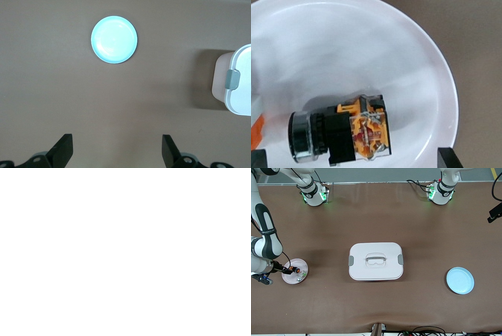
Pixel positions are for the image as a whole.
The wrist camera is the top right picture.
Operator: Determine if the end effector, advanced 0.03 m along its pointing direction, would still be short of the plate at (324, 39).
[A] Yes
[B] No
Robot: A
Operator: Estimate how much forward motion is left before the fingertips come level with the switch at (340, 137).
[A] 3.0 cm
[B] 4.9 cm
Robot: A
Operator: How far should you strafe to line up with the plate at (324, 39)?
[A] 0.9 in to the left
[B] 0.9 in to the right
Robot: A
